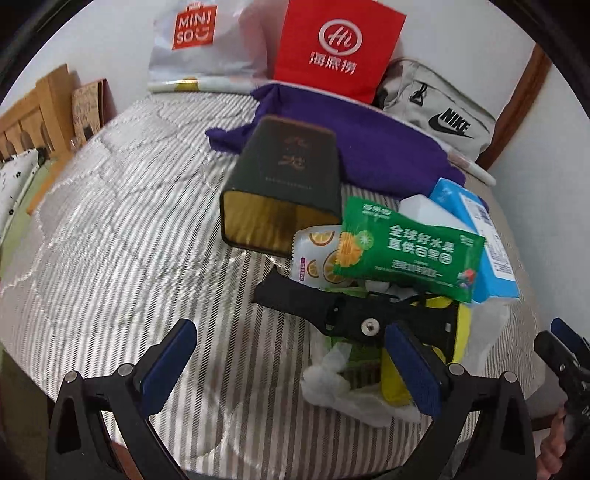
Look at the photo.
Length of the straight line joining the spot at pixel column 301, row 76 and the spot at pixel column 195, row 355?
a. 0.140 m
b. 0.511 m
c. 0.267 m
b. 0.511 m
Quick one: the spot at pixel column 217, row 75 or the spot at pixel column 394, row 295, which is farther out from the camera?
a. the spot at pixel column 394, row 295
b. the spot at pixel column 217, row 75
b. the spot at pixel column 217, row 75
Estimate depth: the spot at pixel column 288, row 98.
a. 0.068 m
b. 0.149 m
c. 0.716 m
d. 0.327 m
d. 0.327 m
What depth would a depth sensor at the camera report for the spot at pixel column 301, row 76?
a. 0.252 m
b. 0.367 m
b. 0.367 m
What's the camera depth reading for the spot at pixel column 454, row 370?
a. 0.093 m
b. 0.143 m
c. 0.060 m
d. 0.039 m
c. 0.060 m
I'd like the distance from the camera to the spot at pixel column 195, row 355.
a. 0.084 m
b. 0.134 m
b. 0.134 m
